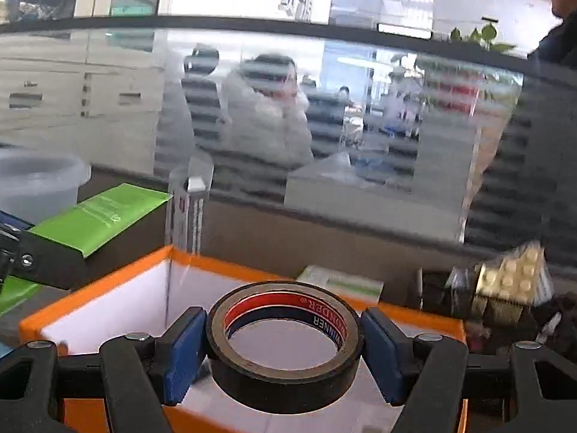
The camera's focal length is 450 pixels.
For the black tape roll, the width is four centimetres.
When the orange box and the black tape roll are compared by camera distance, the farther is the orange box.
